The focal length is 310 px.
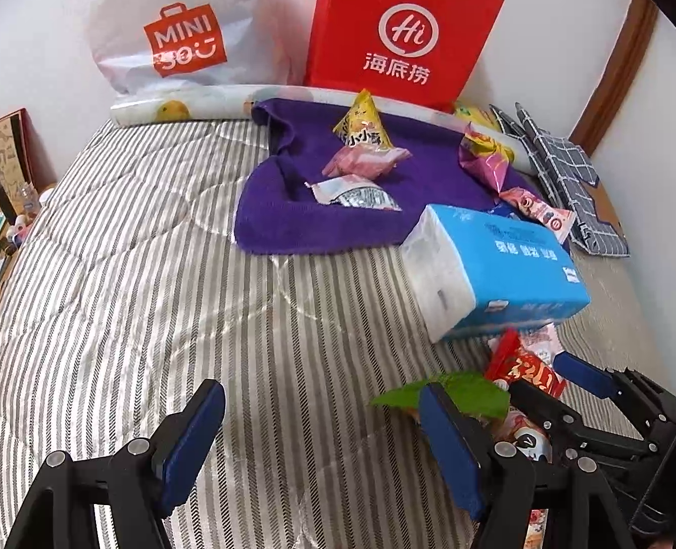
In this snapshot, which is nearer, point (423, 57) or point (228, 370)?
point (228, 370)

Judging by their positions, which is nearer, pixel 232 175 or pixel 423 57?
pixel 232 175

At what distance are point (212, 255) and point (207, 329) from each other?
60 millimetres

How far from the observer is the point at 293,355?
0.18 m

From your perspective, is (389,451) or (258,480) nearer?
(258,480)

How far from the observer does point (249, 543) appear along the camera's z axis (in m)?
0.11

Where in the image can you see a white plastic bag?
[185,36]

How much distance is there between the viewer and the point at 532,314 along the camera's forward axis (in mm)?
199

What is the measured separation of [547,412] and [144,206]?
329 mm

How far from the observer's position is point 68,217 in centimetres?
20.2

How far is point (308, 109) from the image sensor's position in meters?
0.33

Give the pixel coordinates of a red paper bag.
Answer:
(402,36)

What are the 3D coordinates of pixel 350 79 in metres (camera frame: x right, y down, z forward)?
(0.021, -0.278, 0.379)

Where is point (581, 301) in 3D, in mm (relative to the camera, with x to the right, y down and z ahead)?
(207, 17, 204)

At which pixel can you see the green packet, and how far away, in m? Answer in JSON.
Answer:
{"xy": [463, 394], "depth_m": 0.138}

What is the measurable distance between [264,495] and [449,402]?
107 mm

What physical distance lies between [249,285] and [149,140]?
0.24 meters

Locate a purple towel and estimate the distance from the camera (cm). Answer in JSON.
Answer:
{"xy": [326, 217], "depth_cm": 21.3}

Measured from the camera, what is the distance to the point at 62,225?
0.20m

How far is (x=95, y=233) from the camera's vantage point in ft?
0.65

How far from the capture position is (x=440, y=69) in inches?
14.41
